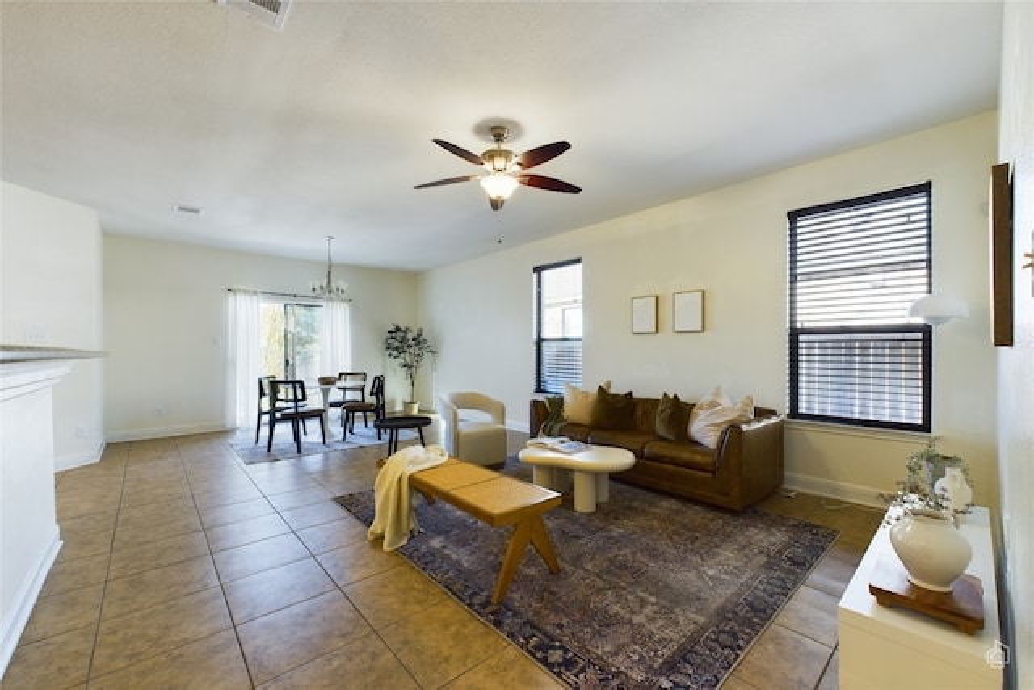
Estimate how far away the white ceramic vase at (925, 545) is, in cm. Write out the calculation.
Edges: (893, 550), (972, 551)
Physical span: about 26.4 cm
Span in pixels = sqrt((972 - 893)^2 + (551 - 550)^2) = 79 px
Focal length: about 430 px
Distance from the camera = focal length * physical span / span in pixels = 430 * 26.4 / 79 = 143.7 cm
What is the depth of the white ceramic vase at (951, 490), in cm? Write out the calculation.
Edges: (953, 466), (953, 514)
Physical span: about 23.5 cm
Span in pixels = 514 - 466 = 48 px
Distance from the camera = focal length * physical span / span in pixels = 430 * 23.5 / 48 = 210.5 cm
